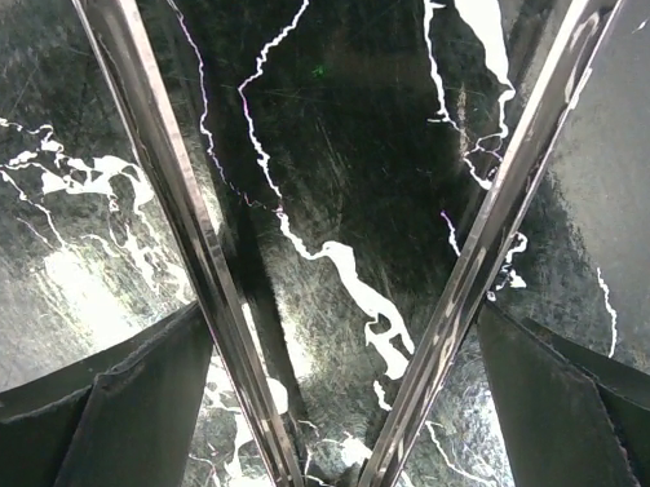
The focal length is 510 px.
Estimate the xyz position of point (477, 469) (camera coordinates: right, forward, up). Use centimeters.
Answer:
(5.5, 17.8, -8.1)

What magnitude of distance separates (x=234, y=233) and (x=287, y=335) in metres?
0.037

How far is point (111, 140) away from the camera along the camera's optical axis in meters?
0.136

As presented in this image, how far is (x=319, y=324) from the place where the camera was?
15.6 centimetres

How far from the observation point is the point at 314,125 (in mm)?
131

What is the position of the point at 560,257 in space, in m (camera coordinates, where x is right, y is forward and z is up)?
(0.067, 0.141, -0.004)

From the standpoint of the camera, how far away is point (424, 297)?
15.0 centimetres

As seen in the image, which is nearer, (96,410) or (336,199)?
(96,410)

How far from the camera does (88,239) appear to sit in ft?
0.491

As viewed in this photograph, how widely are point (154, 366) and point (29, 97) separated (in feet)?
0.262

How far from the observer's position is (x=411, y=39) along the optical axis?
0.121m

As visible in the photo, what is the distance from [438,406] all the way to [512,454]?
0.048m

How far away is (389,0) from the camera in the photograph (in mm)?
118

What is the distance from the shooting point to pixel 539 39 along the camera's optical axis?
0.388 feet

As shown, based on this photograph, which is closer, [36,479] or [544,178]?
[36,479]

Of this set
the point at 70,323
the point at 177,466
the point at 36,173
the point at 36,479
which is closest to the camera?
the point at 36,479

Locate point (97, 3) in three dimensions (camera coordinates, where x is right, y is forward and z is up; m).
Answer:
(-0.054, 0.122, 0.057)

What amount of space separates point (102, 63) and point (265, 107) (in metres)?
0.040

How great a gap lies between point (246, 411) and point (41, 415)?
102 mm

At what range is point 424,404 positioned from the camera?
165 millimetres

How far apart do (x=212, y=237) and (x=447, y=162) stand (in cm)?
6.9

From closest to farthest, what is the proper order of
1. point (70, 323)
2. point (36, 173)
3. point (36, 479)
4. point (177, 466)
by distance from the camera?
point (36, 479), point (177, 466), point (36, 173), point (70, 323)

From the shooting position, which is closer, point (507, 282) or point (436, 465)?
point (507, 282)
